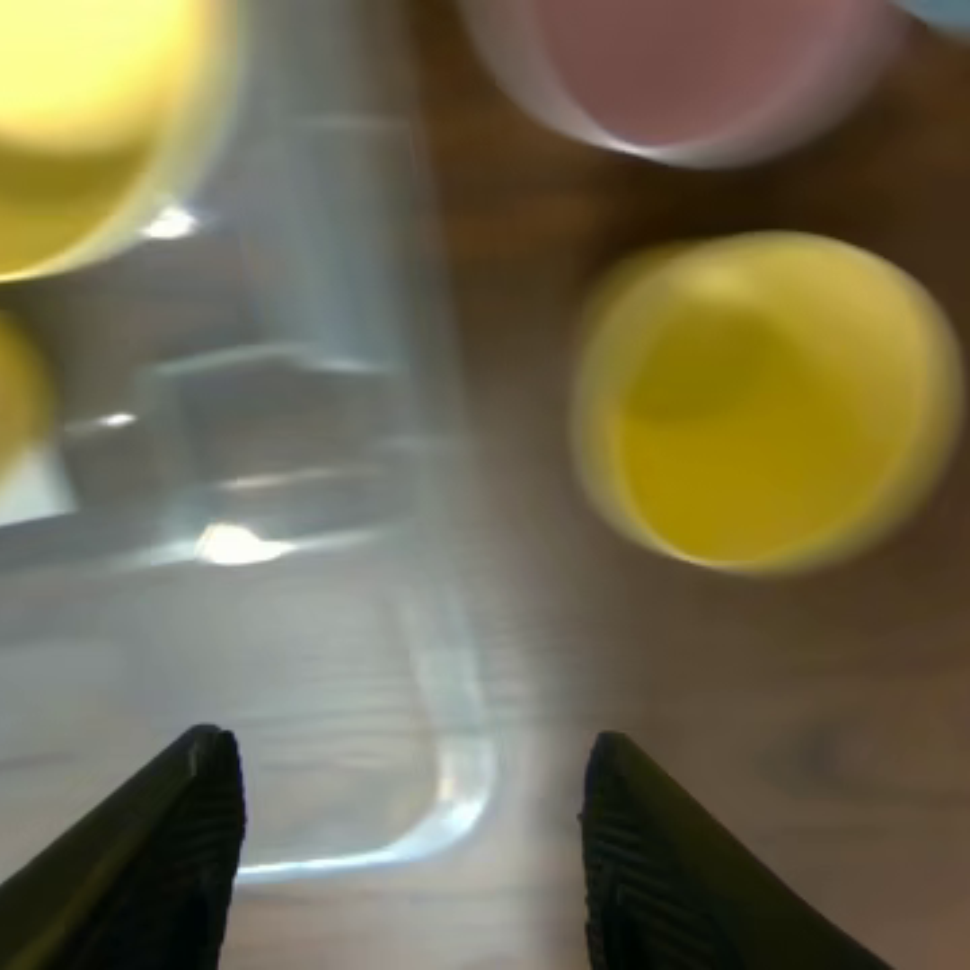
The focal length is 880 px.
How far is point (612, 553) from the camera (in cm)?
29.4
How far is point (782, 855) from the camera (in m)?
0.334
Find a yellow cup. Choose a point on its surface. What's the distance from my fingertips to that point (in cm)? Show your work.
Where the fingertips would meet: at (399, 802), depth ≈ 9.5 cm
Yellow cup: at (766, 429), depth ≈ 23.0 cm
Forward = object depth - fingertip depth = 23.0 - 9.5 = 13.5 cm
Right of the fingertips ≈ 9.7 cm
Down from the fingertips ≈ -4.8 cm
Distance = sqrt(forward^2 + right^2 + down^2) = sqrt(13.5^2 + 9.7^2 + (-4.8)^2) = 17.3 cm
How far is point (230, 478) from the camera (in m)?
0.289
